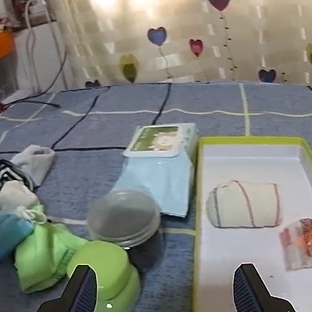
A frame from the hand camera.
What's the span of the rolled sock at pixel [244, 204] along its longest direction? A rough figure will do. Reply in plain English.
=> 78 mm end to end.
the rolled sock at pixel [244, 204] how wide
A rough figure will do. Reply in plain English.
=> Something like 49 mm.
